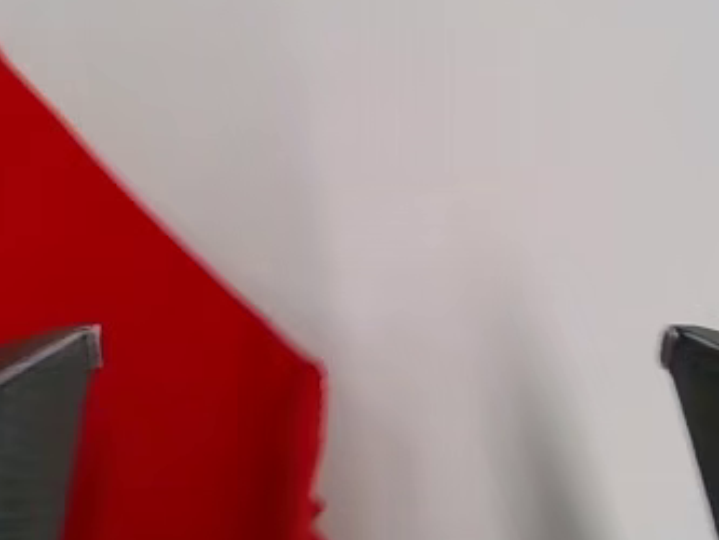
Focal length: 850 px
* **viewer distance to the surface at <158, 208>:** 15.6 centimetres
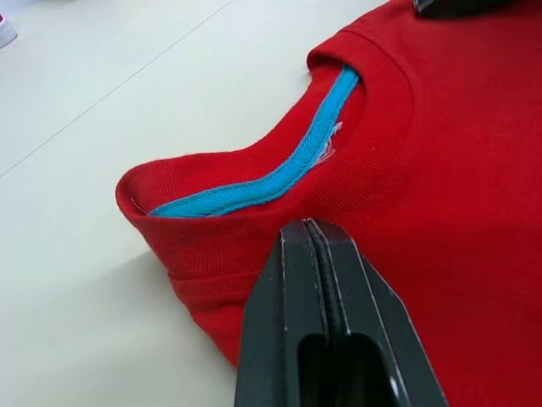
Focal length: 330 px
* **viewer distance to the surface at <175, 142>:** 16.1 centimetres
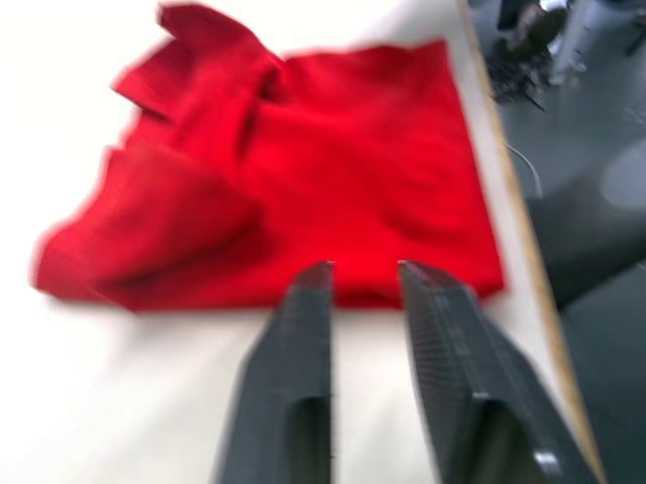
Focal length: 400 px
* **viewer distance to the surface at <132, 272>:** 14.7 centimetres
